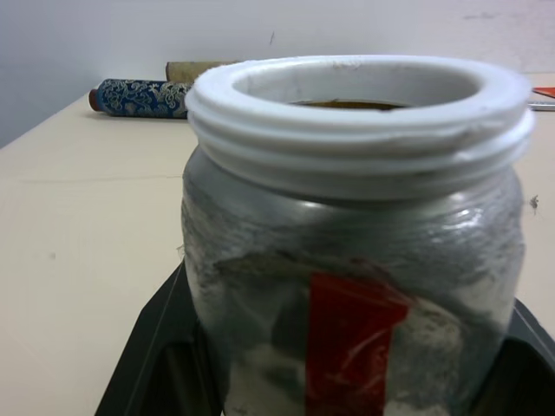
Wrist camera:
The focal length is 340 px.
The estimated depth of the surface at <504, 377> from the camera is 6.3 cm.
The camera sees the surface at <298, 74> at a depth of 7.0 cm.
Along the camera's viewing axis, the surface at <201, 358> is 6.2 cm out.
Seen from the camera, the surface at <186, 335> lies at a depth of 6.0 cm.
The distance from the camera to the surface at <329, 138> is 7.1 cm.
From the viewpoint of this photo, the surface at <519, 375> is 6.1 cm away.
The surface at <381, 100> is at a depth of 7.0 cm.
Straight-line distance, the surface at <504, 377> to the surface at <186, 335>: 5.9 cm.
